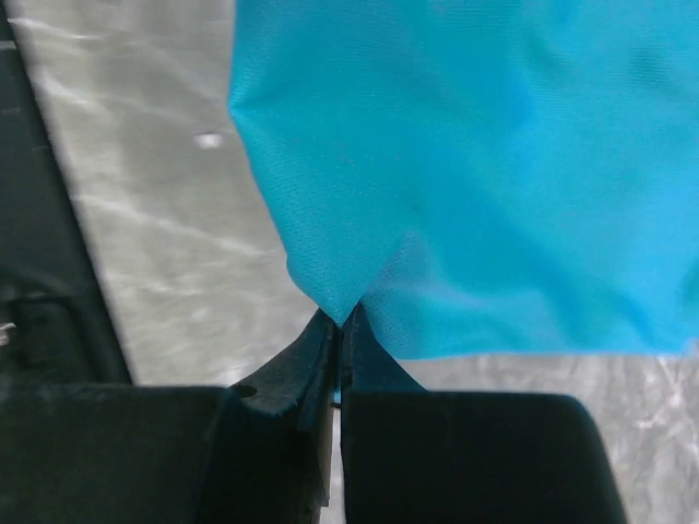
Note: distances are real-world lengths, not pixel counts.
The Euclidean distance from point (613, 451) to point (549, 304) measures 10.9 cm.
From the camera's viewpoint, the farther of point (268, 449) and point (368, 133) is point (368, 133).
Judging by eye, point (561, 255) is 18.7 cm from the camera.
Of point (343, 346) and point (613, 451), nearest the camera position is point (343, 346).
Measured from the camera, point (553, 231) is 18.4 cm away.
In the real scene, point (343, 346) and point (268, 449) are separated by 5.4 cm, point to point.
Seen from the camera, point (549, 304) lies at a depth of 19.6 cm.
